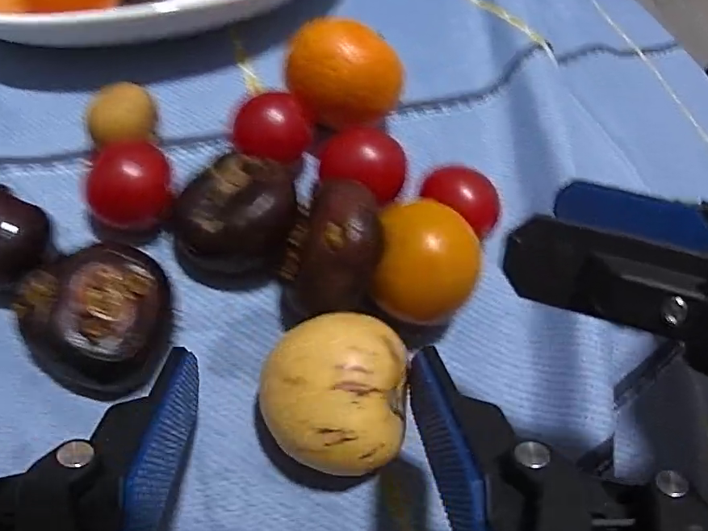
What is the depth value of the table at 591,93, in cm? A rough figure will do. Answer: Roughly 24 centimeters from the viewpoint.
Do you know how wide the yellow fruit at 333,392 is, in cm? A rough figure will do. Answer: About 3 centimeters across.
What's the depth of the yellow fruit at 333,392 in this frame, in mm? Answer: Estimated at 102 millimeters.
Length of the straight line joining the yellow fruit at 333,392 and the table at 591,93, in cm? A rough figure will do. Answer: The distance is about 24 centimeters.
